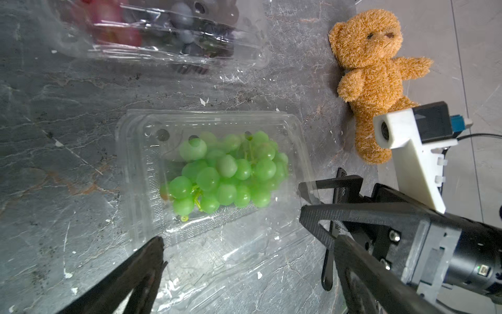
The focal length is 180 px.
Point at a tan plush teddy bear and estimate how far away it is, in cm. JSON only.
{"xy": [366, 39], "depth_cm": 35.4}
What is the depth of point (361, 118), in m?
0.389
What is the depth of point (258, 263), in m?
0.236
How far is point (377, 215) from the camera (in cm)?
13.2
